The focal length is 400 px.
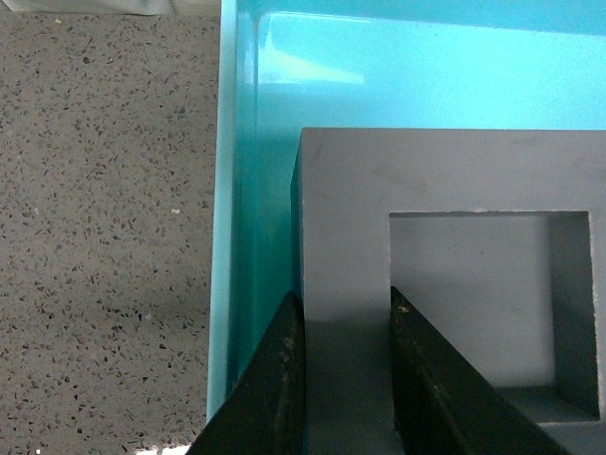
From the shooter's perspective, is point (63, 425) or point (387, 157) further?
point (63, 425)

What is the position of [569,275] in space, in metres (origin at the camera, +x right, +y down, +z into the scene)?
(0.068, 0.012, 0.100)

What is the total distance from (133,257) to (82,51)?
11.1 cm

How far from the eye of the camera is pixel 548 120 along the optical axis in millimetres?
220

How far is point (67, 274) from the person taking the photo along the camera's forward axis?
0.176 m

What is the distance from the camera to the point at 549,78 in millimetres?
226

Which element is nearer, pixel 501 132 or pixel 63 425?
pixel 501 132

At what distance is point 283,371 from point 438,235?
5.8 cm

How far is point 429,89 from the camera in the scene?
0.703ft

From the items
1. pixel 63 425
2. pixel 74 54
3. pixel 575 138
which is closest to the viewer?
pixel 575 138

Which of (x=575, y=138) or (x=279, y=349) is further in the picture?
(x=575, y=138)

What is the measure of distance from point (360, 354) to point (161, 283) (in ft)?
0.395

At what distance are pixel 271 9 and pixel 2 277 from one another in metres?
0.182

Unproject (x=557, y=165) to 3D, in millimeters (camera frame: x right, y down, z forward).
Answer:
(62, -15, 96)

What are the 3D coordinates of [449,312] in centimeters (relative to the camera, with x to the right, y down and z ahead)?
(3.8, 2.2, 10.3)

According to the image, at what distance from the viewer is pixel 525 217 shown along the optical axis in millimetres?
107

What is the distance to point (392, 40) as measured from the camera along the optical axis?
21.7 cm

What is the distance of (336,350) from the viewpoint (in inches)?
3.39

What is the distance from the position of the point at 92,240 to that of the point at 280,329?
13.5 cm

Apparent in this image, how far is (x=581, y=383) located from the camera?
9.7 centimetres

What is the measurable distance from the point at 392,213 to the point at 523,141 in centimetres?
3.7

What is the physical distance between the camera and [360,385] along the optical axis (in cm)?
8.6

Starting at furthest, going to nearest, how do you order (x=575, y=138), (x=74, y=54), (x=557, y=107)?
1. (x=557, y=107)
2. (x=74, y=54)
3. (x=575, y=138)
